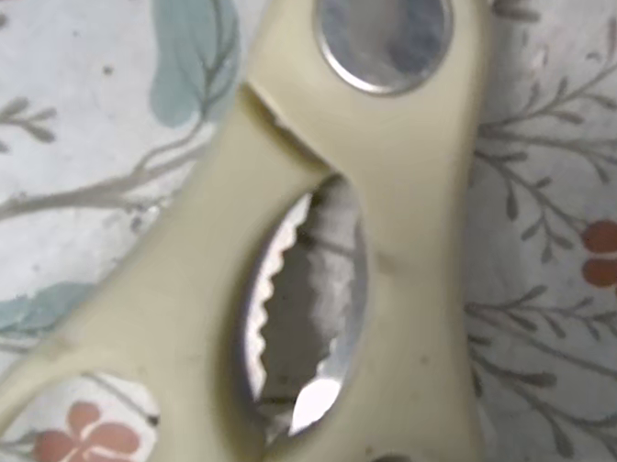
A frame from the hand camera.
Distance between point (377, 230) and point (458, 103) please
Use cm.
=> Roughly 1.8 cm.
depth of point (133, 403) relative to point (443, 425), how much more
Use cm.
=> Approximately 2.5 cm.
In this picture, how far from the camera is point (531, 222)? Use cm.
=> About 8.4 cm from the camera.
